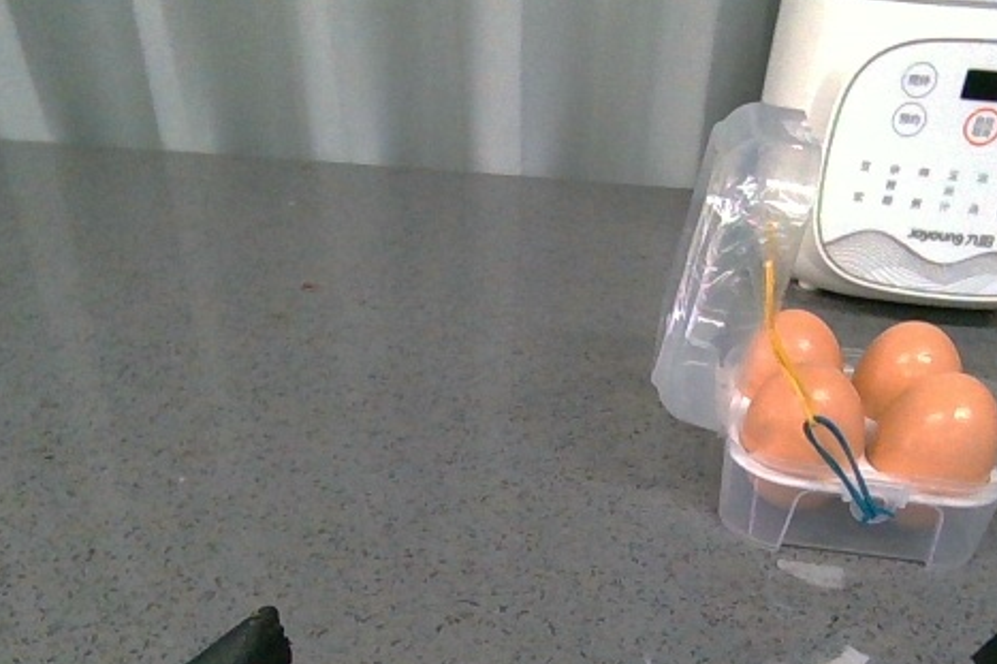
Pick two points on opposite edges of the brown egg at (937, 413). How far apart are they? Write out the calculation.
Physical span ~ 3.9 cm
Edge pixels: (934, 480), (939, 375)
Span in pixels = sqrt((939 - 934)**2 + (480 - 375)**2) = 105 px
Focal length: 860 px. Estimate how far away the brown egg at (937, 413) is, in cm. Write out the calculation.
Distance from the camera = focal length * physical span / span in pixels = 860 * 3.9 / 105 = 31.9 cm
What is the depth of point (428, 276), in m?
0.547
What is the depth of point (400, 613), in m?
0.278
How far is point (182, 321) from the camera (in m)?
0.467
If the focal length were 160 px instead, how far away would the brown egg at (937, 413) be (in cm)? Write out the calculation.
Distance from the camera = focal length * physical span / span in pixels = 160 * 3.9 / 105 = 5.9 cm
